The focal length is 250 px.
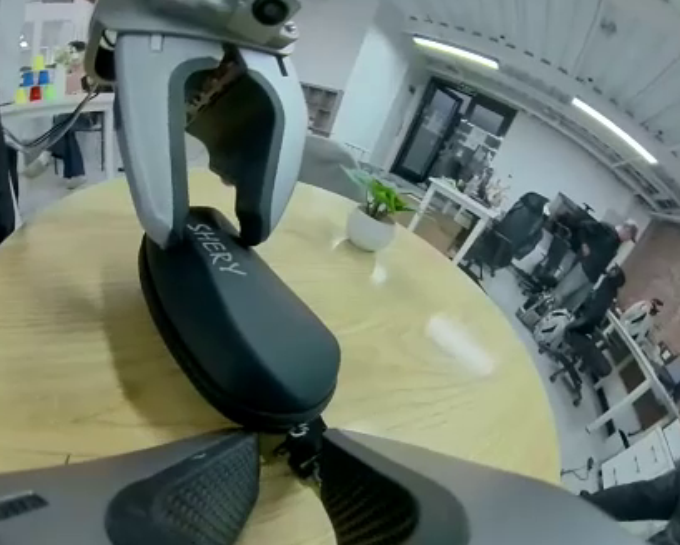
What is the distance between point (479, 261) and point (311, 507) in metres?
2.779

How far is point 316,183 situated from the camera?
770mm

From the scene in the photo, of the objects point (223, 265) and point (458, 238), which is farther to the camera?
point (458, 238)

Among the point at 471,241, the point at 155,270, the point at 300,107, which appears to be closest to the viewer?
the point at 155,270

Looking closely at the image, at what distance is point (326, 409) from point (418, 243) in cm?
37.2

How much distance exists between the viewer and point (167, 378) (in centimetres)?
10.1

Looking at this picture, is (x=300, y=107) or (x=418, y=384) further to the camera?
(x=418, y=384)

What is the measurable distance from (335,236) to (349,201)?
201 mm

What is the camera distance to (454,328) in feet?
0.817

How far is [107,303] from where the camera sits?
0.116m

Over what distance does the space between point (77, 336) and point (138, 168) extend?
4.10 inches

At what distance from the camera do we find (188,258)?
3.85 inches

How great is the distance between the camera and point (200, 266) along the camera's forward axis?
0.314ft

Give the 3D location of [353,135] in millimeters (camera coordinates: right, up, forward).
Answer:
(263, 2215, 3914)

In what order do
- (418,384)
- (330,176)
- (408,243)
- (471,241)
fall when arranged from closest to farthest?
(418,384) → (408,243) → (330,176) → (471,241)

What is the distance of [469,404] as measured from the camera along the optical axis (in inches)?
6.63

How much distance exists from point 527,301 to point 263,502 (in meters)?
3.585

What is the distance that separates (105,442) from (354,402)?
12.8 centimetres

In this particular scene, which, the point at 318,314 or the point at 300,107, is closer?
the point at 300,107

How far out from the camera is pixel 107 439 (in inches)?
2.51

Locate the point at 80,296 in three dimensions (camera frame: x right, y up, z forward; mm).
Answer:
(-165, -10, 109)

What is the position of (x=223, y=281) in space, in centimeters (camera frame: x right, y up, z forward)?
(-4.7, -0.3, 9.5)

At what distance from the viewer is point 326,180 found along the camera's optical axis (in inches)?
30.37
